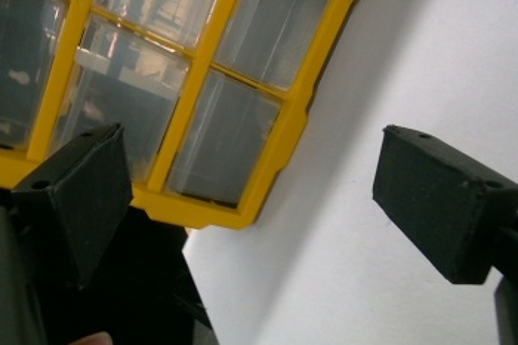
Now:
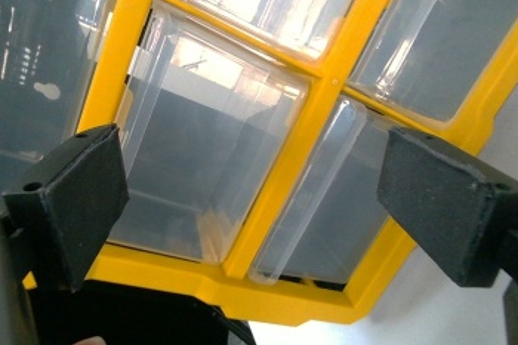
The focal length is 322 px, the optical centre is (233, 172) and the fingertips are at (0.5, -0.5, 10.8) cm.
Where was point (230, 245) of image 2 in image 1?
[149, 168]
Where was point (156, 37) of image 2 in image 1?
[91, 38]
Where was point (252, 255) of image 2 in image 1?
[164, 174]
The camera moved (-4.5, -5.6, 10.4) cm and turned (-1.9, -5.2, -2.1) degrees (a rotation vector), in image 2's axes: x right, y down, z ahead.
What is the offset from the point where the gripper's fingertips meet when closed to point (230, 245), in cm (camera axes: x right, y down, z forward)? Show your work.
Same point in image 1: (149, 168)
Lens distortion: small
Corrected for the turn = (149, 168) rotated by (1.9, 5.2, 2.1) degrees = (180, 155)
Disparity in y = 155 - 245 = -90 px
Pixels from centre = 155 - 172 = -17 px
Depth = (focal length * move down - pixels from centre * move ahead) / disparity = (322 * (-5.6) - (-17) * 10.4) / (-90) = (-1803.2 - (-176.8)) / (-90) = -1626.4 / (-90) = 18.1 cm
Right of the camera = (x - centre x) * depth / focal length = (230 - 233) * 18.1 / 322 = -0.2 cm
Down from the camera = (y - centre y) * depth / focal length = (245 - 172) * 18.1 / 322 = 4.1 cm
Offset = (right, down, depth) - fingertips = (-0.2, 4.1, 18.1) - (0.5, -0.5, 10.8) = (-0.7, 4.6, 7.3) cm
Between the fingers? no
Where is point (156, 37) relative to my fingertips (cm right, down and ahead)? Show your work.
Same point in image 1: (91, 38)
Lens distortion: small
Corrected for the turn = (91, 38) rotated by (1.9, 5.2, 2.1) degrees = (128, 26)
Disparity in x = 128 - 156 = -28 px
Pixels from centre = 128 - 233 = -105 px
Depth = (focal length * move right - pixels from centre * move ahead) / disparity = (322 * (-4.5) - (-105) * 10.4) / (-28) = (-1449 - (-1092)) / (-28) = -357 / (-28) = 12.8 cm
Right of the camera = (x - centre x) * depth / focal length = (156 - 233) * 12.8 / 322 = -3.1 cm
Down from the camera = (y - centre y) * depth / focal length = (37 - 172) * 12.8 / 322 = -5.4 cm
Offset = (right, down, depth) - fingertips = (-3.1, -5.4, 12.8) - (0.5, -0.5, 10.8) = (-3.6, -4.9, 2.0) cm
Between the fingers? no
